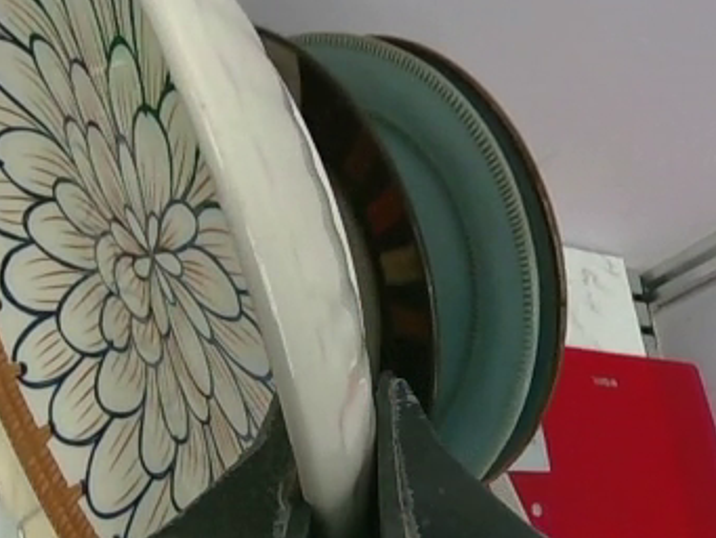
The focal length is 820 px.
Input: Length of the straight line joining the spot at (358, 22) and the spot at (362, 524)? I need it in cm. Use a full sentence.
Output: Measured point to point, the spot at (358, 22) and the spot at (362, 524) are 34.7 centimetres apart.
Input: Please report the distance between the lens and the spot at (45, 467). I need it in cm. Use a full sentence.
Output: The range from the camera to the spot at (45, 467) is 22.2 centimetres.
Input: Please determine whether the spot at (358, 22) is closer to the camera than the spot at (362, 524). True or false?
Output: false
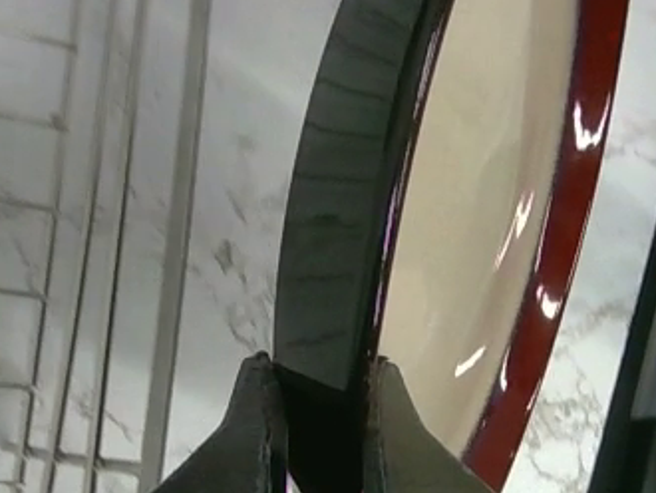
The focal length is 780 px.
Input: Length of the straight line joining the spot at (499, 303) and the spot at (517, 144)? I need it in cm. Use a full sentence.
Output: Measured point to point, the spot at (499, 303) and the spot at (517, 144) are 4.9 centimetres apart.
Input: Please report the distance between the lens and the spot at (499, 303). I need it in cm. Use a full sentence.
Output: The range from the camera to the spot at (499, 303) is 24.3 centimetres.
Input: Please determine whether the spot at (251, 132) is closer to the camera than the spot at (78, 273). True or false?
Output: false
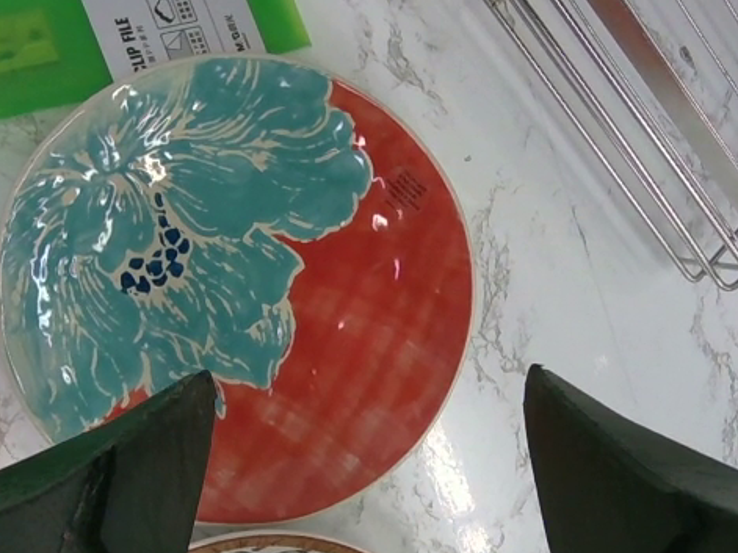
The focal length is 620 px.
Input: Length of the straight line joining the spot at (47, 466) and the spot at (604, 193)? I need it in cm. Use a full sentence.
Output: Measured point to point, the spot at (47, 466) and the spot at (604, 193) are 34.2 centimetres apart.
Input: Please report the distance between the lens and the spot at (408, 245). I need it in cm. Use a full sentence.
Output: The range from the camera to the spot at (408, 245) is 31.1 centimetres.
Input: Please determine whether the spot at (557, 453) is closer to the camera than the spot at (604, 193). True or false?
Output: true
